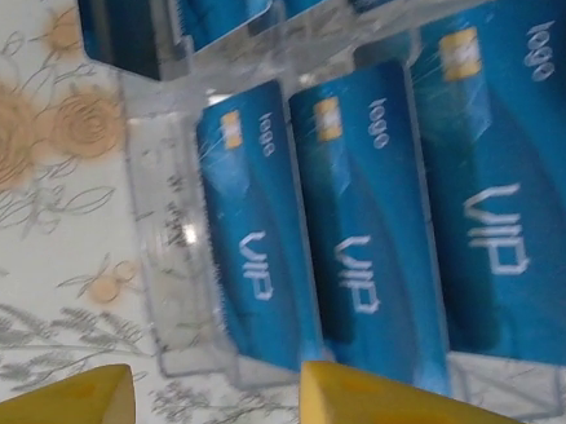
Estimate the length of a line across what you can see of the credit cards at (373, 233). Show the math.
Real size ~ 3.3 cm
Edge pixels: (311, 243), (428, 225)
Apparent size = sqrt((428 - 311)**2 + (243 - 225)**2) = 118 px
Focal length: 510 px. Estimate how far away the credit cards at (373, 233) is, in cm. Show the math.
Depth = focal length * real size / apparent size = 510 * 3.3 / 118 = 14.3 cm
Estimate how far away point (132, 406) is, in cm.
9.4
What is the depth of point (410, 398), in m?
0.074
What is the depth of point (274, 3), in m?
0.149
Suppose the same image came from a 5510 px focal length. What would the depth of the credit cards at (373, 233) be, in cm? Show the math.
Depth = focal length * real size / apparent size = 5510 * 3.3 / 118 = 154.1 cm
